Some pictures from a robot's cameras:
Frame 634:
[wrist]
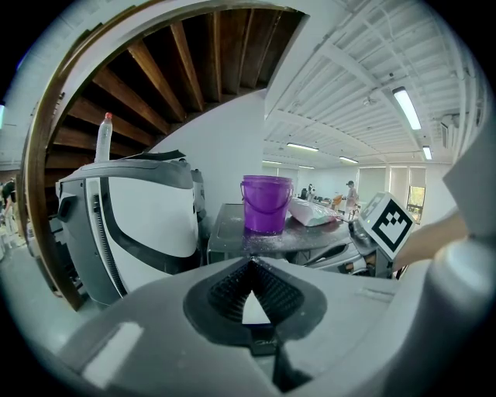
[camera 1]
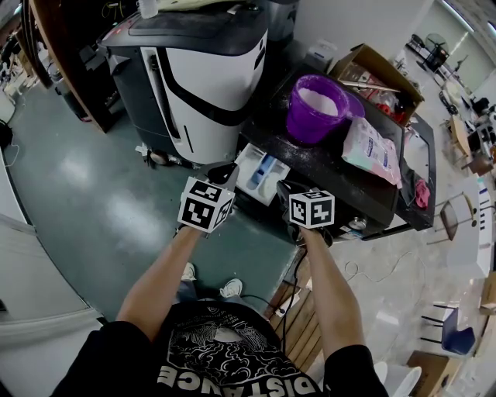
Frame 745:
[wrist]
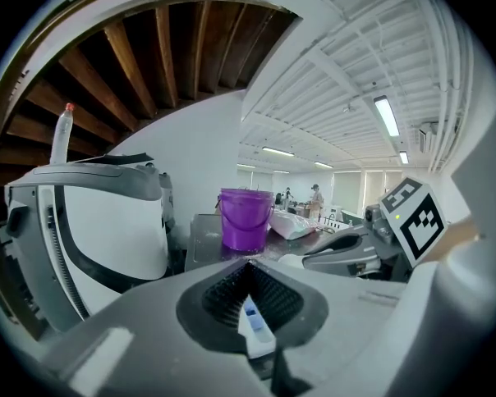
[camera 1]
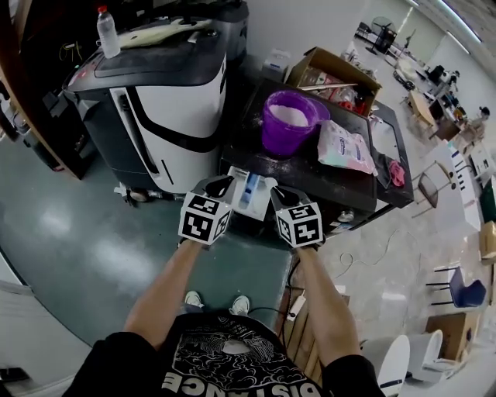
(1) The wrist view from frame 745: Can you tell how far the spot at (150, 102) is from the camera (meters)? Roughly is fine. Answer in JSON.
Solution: {"answer_m": 0.88}
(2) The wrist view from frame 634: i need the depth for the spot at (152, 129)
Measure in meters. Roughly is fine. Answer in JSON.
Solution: {"answer_m": 1.03}
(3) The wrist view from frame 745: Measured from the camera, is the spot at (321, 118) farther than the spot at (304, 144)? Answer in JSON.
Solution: {"answer": false}
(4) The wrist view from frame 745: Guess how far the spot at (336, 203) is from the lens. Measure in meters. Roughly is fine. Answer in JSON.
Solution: {"answer_m": 4.60}
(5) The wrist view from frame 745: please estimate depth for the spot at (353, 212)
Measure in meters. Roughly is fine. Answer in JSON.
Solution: {"answer_m": 4.00}
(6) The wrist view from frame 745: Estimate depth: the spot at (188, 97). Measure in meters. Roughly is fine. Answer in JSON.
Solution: {"answer_m": 1.15}
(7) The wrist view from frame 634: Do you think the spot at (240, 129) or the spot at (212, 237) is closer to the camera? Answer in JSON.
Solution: {"answer": "spot at (212, 237)"}
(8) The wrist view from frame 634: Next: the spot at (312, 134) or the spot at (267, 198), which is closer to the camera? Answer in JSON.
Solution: {"answer": "spot at (267, 198)"}
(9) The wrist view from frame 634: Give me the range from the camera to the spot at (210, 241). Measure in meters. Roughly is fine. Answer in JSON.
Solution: {"answer_m": 0.26}
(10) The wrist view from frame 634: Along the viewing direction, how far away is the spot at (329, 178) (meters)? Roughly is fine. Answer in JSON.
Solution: {"answer_m": 4.15}
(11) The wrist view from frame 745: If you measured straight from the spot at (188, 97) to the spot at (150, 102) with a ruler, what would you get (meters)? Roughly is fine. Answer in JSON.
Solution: {"answer_m": 0.46}
